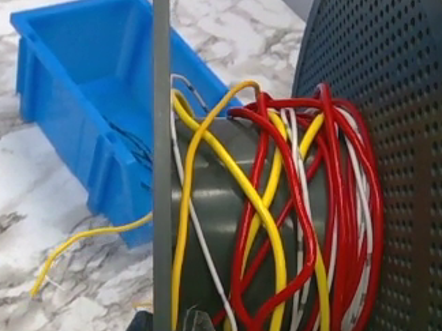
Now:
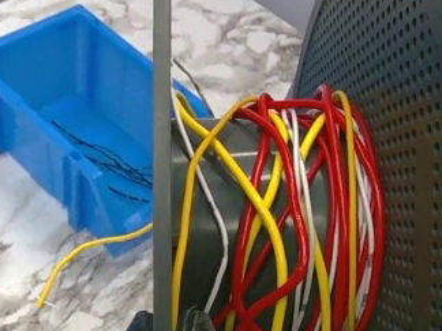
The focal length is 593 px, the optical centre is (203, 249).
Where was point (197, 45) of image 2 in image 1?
[240, 52]
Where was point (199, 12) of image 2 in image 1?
[247, 21]
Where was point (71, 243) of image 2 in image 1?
[86, 225]
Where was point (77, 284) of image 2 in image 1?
[85, 268]
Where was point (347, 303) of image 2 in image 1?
moved
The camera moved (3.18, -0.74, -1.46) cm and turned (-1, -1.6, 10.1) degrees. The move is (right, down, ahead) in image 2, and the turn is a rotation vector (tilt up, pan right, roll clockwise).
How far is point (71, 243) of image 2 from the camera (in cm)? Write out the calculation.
Match in image 1: (86, 225)
Lens distortion: small
Corrected for the turn = (86, 225) rotated by (1, 1.6, -10.1) degrees = (100, 234)
Disparity in x = 100 - 71 = 29 px
Pixels from centre = 100 - 203 = -103 px
Depth = (focal length * move right - pixels from centre * move ahead) / disparity = (593 * 3.18 - (-103) * (-1.46)) / 29 = (1885.74 - 150.38) / 29 = 1735.36 / 29 = 59.8 cm
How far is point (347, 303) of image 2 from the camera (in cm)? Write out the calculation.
Match in image 1: it moved, so can't triangulate
Depth by eye ~ 15.5 cm
